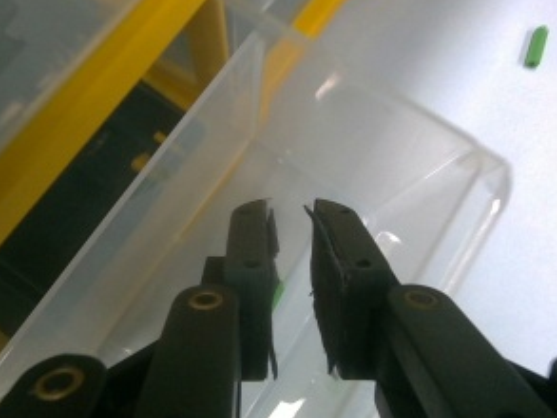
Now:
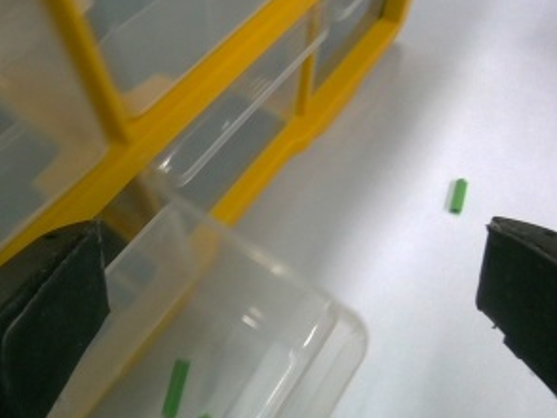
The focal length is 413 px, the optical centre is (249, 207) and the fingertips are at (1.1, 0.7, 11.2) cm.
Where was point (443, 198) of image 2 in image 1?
[518, 51]
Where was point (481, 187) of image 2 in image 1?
out of view
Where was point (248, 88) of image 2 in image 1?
out of view
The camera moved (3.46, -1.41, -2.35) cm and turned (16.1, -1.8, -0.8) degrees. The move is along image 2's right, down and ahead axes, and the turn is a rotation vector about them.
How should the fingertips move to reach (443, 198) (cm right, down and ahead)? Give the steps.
Same point in image 1: (518, 51)
Lens distortion: small
With the camera's turn undone = (518, 51) rotated by (-16.1, 1.8, 0.8) degrees = (521, 176)
Parallax in x = 521 - 443 = 78 px
Pixels from centre = 521 - 249 = 272 px
Depth = (focal length * move right - pixels from centre * move ahead) / parallax = (413 * 3.46 - 272 * (-2.35)) / 78 = (1428.98 - (-639.2)) / 78 = 2068.18 / 78 = 26.5 cm
Right of the camera: about 12.6 cm
Down from the camera: about -0.6 cm
Offset = (right, down, depth) - fingertips = (12.6, -0.6, 26.5) - (1.1, 0.7, 11.2) = (11.5, -1.3, 15.3) cm
If I closed now, would that point be between the fingertips? no
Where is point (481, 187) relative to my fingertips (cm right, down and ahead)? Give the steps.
Same point in image 1: out of view, so can't triangulate
Depth: about 26.5 cm
Right of the camera: about 15.1 cm
Down from the camera: about -1.3 cm
Offset = (right, down, depth) - fingertips = (15.1, -1.3, 26.5) - (1.1, 0.7, 11.2) = (14.0, -2.0, 15.3) cm
If I closed now, would that point be between the fingertips? no
